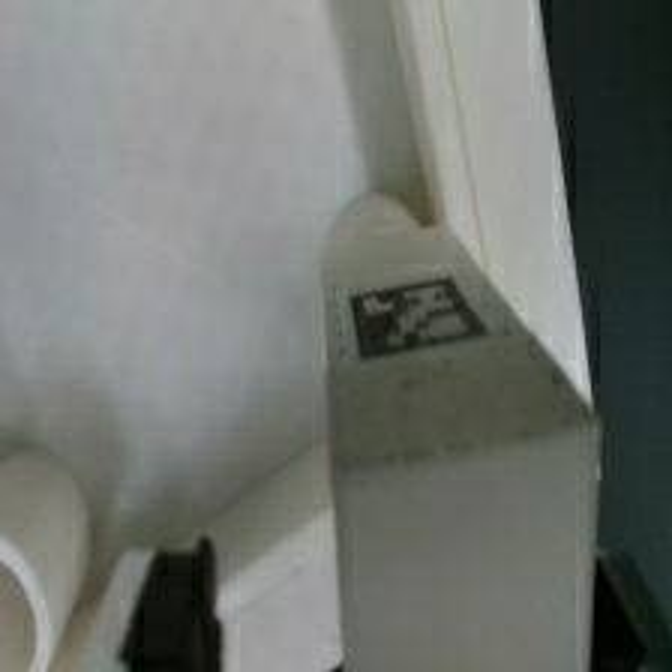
Is point <271, 508> out past 0.1 m from the camera?
yes

What's the camera's distance to point <190, 427>? Reply in plain English.
In this image, the depth of point <190, 427> is roughly 0.147 m.

Point <427, 61> and point <169, 508>: how much farther off is the second one? Reply in plain English.
Point <169, 508> sits deeper in the scene than point <427, 61>, by 0.044 m.

Point <169, 508> to point <364, 28>, how far? Reply in plain English.
Measured point to point, point <169, 508> and point <364, 28> are 0.102 m apart.

Based on this photo, what's the distance between point <16, 433> and point <427, 61>? Reply in plain English.
The actual distance between point <16, 433> and point <427, 61> is close to 0.134 m.

